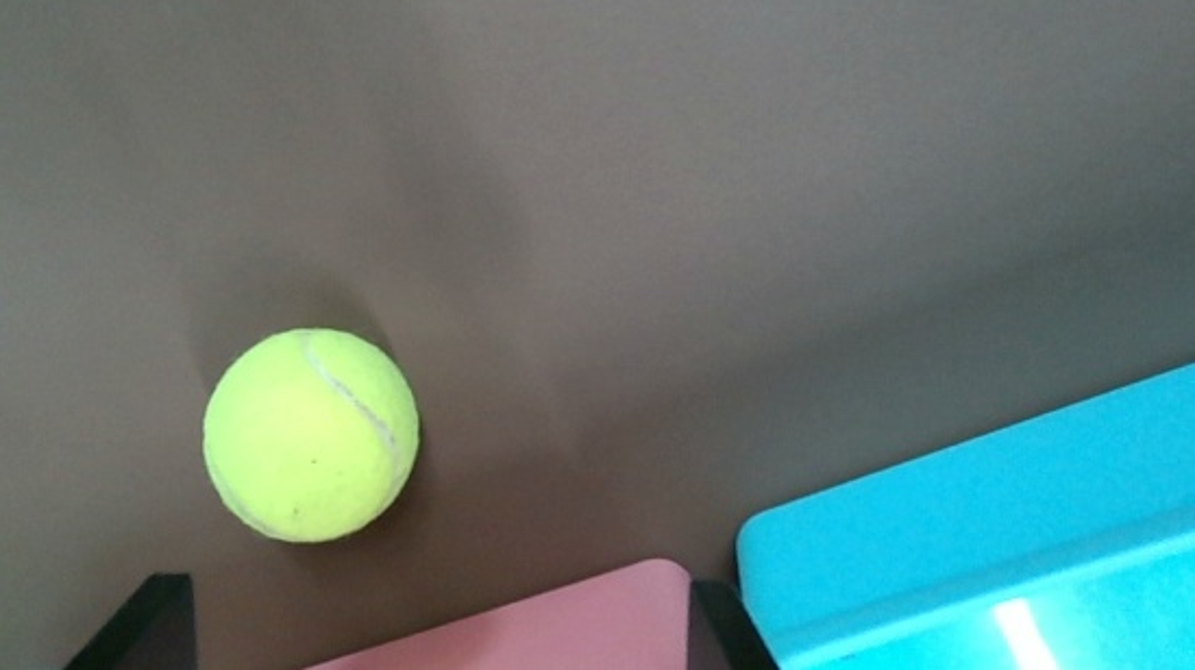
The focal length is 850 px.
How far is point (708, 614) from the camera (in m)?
0.134
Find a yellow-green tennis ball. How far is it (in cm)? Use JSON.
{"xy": [312, 429], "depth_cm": 24.7}
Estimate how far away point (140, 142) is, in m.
0.288
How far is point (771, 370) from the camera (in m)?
0.271
